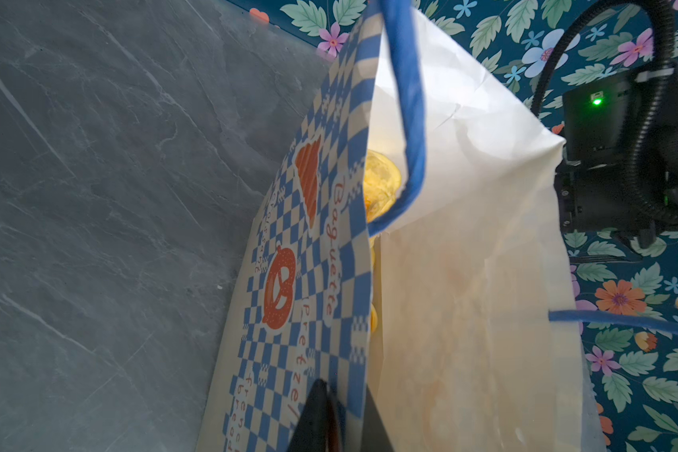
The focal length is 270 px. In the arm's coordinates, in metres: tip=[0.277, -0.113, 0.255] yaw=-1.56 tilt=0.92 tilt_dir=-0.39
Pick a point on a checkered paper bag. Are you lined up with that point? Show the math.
Checkered paper bag: at (498, 161)
Spot straight below the gripper: (242, 364)
Error right in the image ≈ 0.116 m
Error up in the image ≈ 0.125 m
Image right, in the arm's axes = (cos(yaw), sin(yaw)) = (cos(-1.56), sin(-1.56)) = (0.011, -1.000)
Image up, in the arm's axes = (-sin(yaw), cos(yaw)) = (1.000, 0.011)
Move = error right × image right + error up × image up = 0.116 × (0.011, -1.000) + 0.125 × (1.000, 0.011) = (0.126, -0.115) m
Goal = tip + move = (0.277, -0.113) + (0.126, -0.115) = (0.403, -0.228) m
Length of the move = √(0.126² + (-0.115)²) = 0.171 m
Lined up (within 0.02 m)? 0.171 ≥ 0.02, so no
